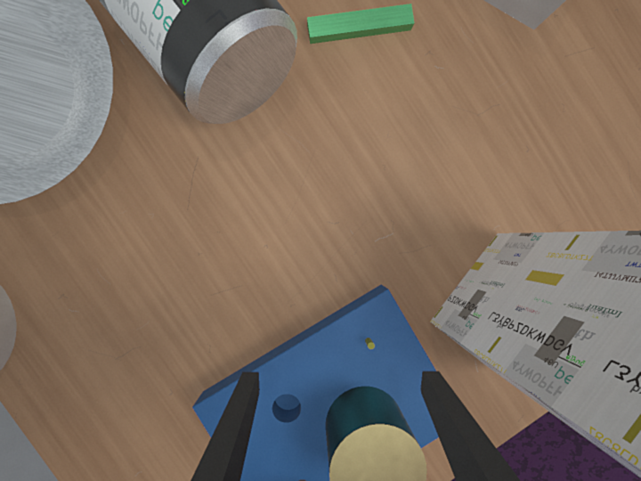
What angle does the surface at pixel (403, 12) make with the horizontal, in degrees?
0
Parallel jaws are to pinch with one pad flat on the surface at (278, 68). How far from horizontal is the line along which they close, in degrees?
0
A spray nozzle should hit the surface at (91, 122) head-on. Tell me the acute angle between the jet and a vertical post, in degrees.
23
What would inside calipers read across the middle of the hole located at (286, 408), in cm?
2
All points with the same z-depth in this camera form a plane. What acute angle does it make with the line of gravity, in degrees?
88
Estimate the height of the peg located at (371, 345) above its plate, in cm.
1
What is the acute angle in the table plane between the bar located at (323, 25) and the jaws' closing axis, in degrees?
9
